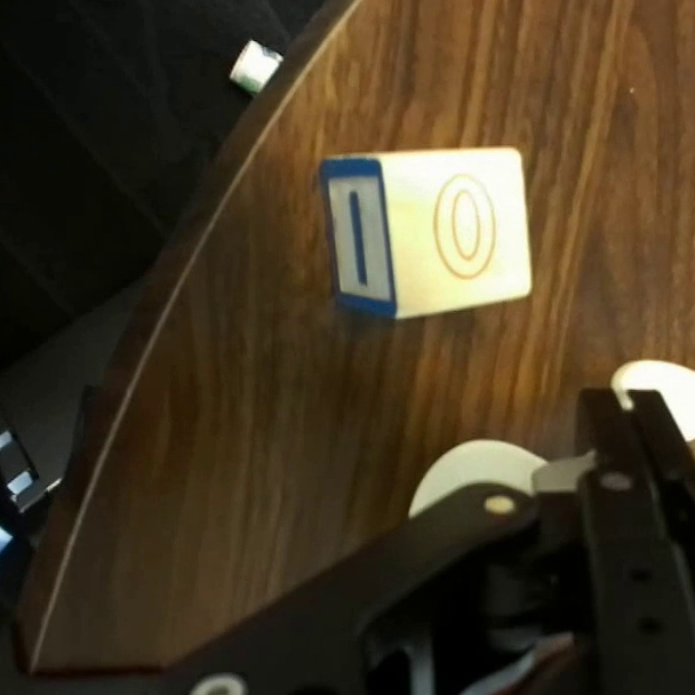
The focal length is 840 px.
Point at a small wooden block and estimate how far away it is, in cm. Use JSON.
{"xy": [425, 206], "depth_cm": 15.7}
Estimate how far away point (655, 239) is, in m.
0.235
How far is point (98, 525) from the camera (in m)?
0.160
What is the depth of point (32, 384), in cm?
92.9
